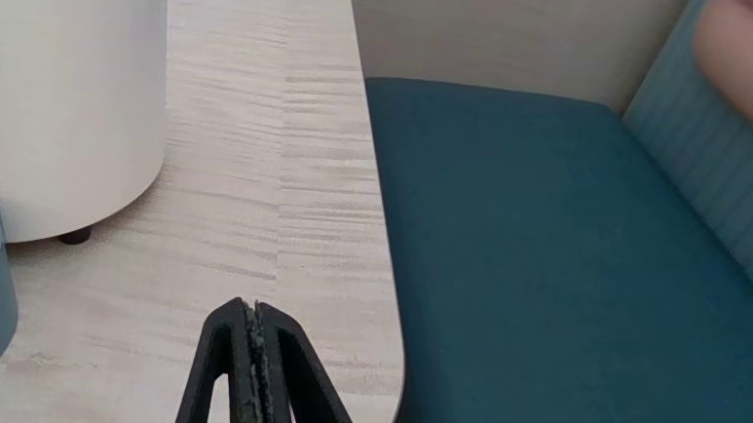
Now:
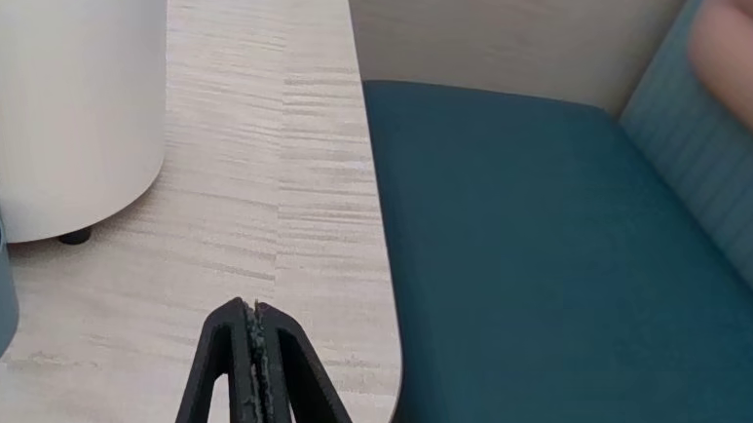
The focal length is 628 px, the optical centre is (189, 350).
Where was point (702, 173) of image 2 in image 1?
[707, 170]
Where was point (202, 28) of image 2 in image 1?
[203, 26]
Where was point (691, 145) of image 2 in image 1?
[696, 142]
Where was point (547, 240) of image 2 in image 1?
[551, 238]
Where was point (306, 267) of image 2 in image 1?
[307, 266]
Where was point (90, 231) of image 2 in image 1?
[89, 231]
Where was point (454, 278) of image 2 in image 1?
[457, 276]
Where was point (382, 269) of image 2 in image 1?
[384, 268]
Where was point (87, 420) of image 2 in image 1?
[86, 422]
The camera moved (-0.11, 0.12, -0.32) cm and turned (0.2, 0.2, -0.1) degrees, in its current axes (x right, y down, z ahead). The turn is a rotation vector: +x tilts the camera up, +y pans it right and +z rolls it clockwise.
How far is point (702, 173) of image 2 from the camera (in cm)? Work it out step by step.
Same point in image 1: (707, 170)
Lens distortion: too large to triangulate
Depth by eye: about 100.1 cm
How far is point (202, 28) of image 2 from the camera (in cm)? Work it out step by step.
Same point in image 1: (203, 26)
Lens distortion: small
With the camera's turn undone = (203, 26) rotated by (-0.2, -0.2, 0.1) degrees = (201, 29)
Parallax in x = 201 - 202 = -1 px, too small to triangulate
Depth by eye: about 62.3 cm
